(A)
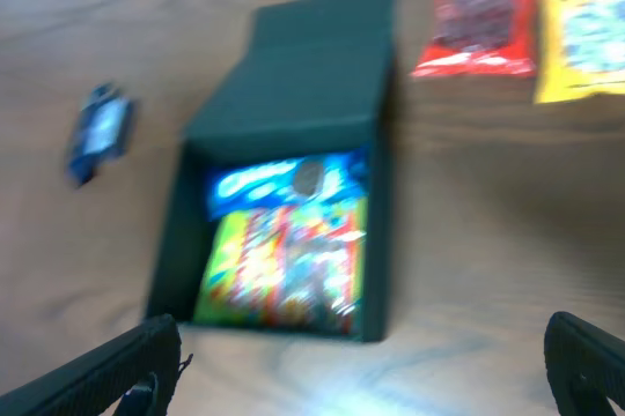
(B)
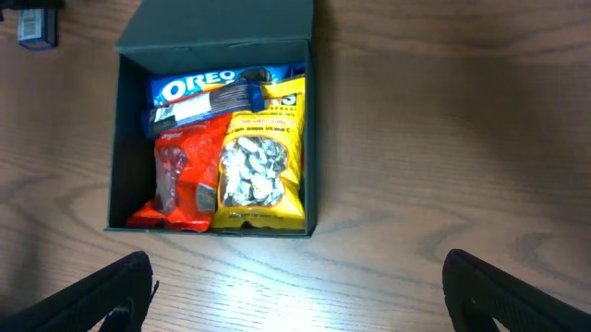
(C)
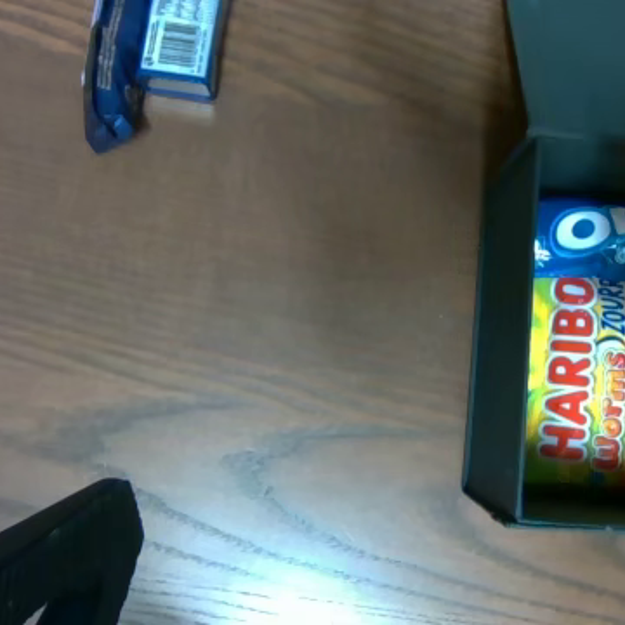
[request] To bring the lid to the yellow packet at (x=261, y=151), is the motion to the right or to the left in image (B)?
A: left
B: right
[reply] B
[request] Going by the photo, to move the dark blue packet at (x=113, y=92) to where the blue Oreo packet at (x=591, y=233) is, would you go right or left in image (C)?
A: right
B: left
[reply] A
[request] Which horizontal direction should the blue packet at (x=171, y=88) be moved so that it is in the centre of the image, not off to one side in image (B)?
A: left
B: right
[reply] B
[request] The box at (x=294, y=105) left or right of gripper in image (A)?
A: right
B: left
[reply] B
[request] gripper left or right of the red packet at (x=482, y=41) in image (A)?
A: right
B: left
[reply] B
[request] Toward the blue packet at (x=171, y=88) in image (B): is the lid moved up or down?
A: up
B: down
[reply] B
